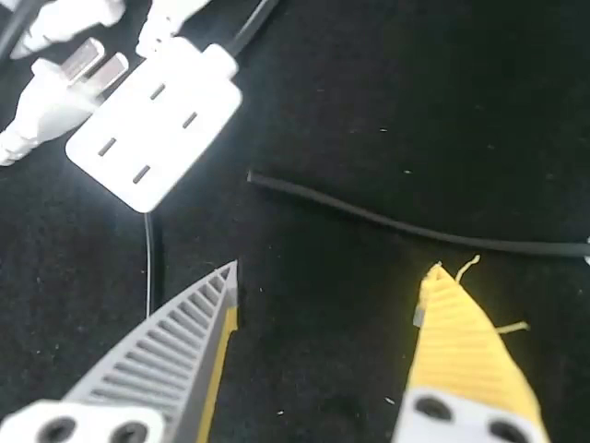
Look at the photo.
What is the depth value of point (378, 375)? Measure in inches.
Around 6.1 inches.
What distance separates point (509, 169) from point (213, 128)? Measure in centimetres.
Around 10.8 centimetres.
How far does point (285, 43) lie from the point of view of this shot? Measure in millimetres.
Around 147 millimetres.
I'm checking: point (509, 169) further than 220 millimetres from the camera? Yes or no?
No.
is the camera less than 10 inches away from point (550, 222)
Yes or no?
Yes.
